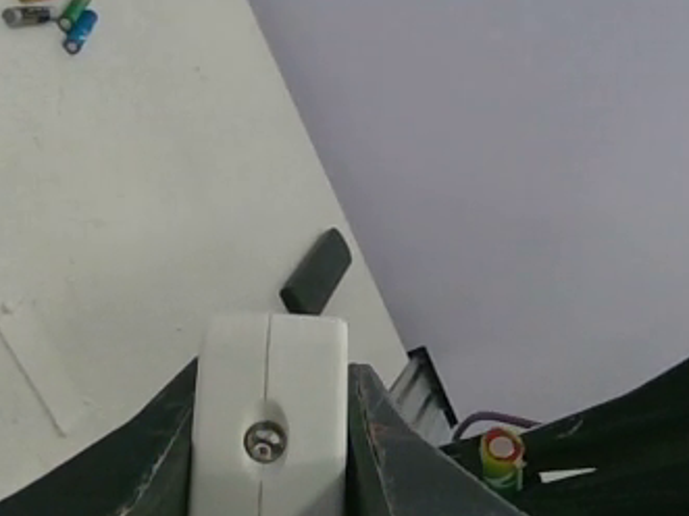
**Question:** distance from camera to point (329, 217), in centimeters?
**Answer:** 79.9 cm

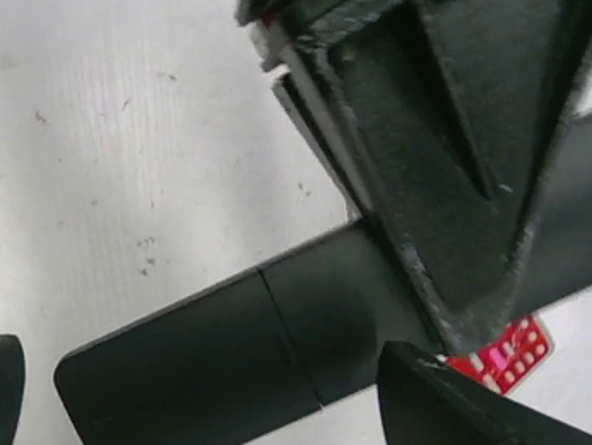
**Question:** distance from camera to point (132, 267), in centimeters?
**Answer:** 36.1 cm

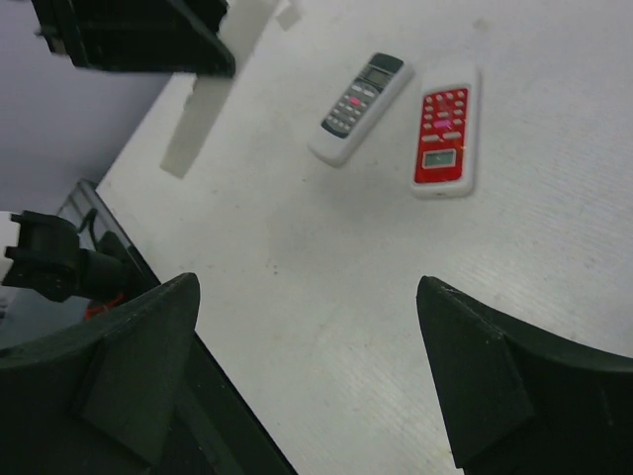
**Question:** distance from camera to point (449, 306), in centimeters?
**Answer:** 11.6 cm

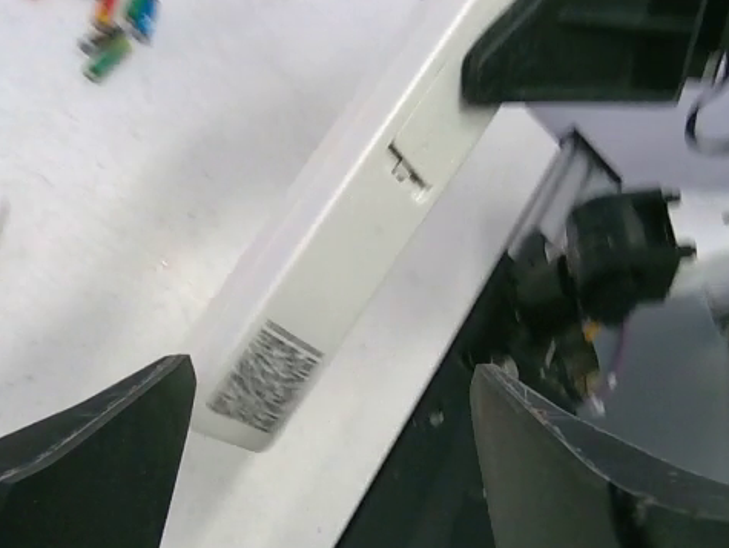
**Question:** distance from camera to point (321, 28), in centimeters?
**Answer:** 57.4 cm

